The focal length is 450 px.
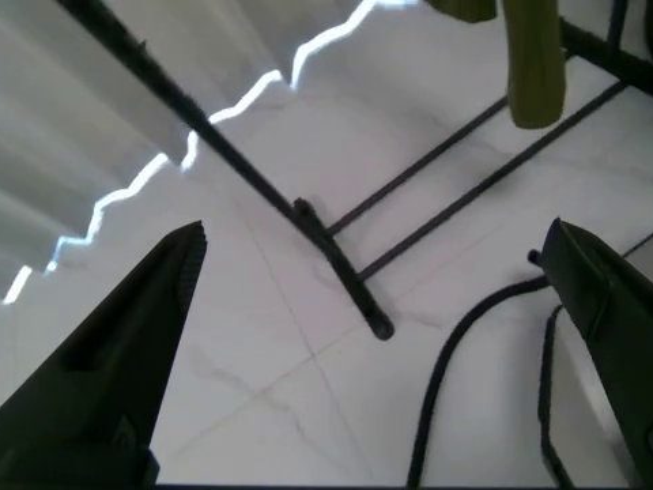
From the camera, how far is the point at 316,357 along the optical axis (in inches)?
35.25

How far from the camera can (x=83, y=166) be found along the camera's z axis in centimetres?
128.5

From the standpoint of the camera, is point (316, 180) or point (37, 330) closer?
point (316, 180)

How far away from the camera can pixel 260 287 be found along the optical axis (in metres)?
1.029

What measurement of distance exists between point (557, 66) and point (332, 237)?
0.597 m

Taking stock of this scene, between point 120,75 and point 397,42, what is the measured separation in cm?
74.0

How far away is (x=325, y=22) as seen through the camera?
129.0cm

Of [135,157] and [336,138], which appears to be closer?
[336,138]

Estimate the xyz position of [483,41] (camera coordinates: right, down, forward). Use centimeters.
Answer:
(39.2, -50.8, 108.5)

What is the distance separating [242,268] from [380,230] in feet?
1.145

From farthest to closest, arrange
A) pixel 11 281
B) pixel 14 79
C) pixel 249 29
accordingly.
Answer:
pixel 11 281, pixel 249 29, pixel 14 79

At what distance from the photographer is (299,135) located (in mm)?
1201

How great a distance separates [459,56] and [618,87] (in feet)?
1.231

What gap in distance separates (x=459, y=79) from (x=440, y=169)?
0.864 feet

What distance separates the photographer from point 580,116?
0.888m

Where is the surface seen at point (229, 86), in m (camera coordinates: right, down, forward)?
(-0.286, -0.469, 1.311)

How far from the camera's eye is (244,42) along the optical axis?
1.236 meters

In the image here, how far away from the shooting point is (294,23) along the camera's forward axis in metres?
1.268

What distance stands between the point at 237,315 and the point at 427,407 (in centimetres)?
47.7

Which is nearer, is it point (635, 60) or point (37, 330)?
point (635, 60)

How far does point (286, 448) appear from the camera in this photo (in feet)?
2.753

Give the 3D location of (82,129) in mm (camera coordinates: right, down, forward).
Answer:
(-659, -312, 1204)

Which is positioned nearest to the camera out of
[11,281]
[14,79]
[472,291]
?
[472,291]
